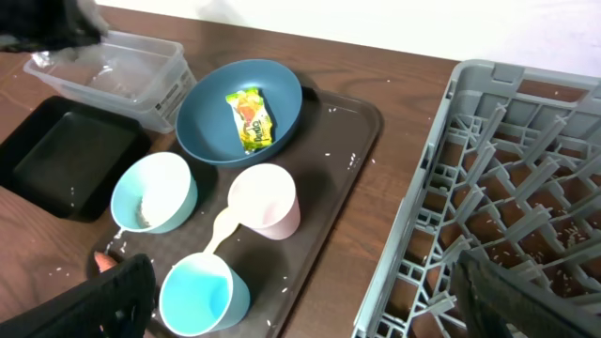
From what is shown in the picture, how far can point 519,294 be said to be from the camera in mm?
68

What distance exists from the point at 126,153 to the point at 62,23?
20.2cm

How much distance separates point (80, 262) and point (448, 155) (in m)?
0.54

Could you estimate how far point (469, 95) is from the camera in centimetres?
38.5

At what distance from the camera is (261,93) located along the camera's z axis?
1.718ft

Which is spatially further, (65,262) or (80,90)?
(80,90)

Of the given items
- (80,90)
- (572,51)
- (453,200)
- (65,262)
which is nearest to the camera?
(453,200)

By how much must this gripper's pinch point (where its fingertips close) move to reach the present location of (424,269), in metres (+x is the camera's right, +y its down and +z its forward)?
(0.138, 0.076, 0.233)

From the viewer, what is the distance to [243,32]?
63.9cm

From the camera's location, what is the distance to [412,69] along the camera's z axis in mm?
495

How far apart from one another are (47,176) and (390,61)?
637 mm

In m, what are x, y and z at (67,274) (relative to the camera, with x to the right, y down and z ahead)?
(-0.331, 0.154, 0.434)

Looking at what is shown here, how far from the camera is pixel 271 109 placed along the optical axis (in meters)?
0.50

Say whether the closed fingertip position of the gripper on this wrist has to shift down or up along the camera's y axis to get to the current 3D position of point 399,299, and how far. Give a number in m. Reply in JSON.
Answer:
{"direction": "down", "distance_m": 0.108}

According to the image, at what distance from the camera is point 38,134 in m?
0.59

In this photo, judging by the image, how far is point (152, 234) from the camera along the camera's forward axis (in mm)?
437

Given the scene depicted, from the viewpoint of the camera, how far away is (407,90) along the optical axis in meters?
0.48

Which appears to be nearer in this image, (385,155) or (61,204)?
(385,155)

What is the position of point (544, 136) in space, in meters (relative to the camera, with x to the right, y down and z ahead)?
(0.276, -0.035, 0.337)

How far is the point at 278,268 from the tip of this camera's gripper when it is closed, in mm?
296

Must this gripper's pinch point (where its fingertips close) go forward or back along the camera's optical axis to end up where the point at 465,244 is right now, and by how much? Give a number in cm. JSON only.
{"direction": "forward", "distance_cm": 16.8}

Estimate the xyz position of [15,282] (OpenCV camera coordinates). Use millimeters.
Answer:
(-415, 169, 445)

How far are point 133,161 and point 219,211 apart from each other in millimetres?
187

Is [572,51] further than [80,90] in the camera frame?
No

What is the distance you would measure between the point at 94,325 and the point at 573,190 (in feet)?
1.48

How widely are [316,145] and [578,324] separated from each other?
15.94 inches

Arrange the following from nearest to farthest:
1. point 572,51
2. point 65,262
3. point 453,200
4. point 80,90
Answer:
point 453,200 < point 572,51 < point 65,262 < point 80,90
